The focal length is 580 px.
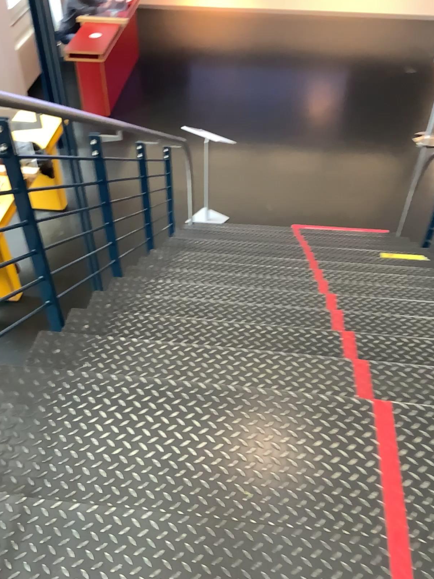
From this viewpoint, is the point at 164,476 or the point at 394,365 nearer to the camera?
the point at 164,476

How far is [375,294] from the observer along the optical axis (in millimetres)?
3092

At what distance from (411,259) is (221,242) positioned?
1.44 metres

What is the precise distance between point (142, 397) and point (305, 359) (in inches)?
24.6

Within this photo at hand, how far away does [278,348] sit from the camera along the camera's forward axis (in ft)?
7.00

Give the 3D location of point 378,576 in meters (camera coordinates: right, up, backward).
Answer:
(0.36, -0.64, -1.30)

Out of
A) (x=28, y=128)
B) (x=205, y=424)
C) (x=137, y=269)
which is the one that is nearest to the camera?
(x=205, y=424)

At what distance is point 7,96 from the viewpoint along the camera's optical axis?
60.5 inches

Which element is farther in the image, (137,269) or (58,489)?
(137,269)

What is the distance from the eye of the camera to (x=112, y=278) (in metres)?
3.19

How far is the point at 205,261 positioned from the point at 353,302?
46.5 inches

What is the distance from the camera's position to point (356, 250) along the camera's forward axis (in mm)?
4629

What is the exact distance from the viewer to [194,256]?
3.91 m

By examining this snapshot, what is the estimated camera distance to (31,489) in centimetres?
143

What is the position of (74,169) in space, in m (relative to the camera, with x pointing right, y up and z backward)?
(-0.63, 0.53, -2.53)

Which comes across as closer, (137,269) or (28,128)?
(28,128)

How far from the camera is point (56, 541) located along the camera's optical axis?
134 cm

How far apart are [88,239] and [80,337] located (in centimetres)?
80

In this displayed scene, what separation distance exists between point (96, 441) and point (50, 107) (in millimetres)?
1012

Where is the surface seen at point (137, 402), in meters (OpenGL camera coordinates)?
(-0.23, -0.33, -1.68)

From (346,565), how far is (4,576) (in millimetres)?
769

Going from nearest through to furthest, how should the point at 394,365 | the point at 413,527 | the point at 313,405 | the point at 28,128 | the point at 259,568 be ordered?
the point at 259,568 → the point at 413,527 → the point at 313,405 → the point at 28,128 → the point at 394,365

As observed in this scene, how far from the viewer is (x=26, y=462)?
1486 millimetres
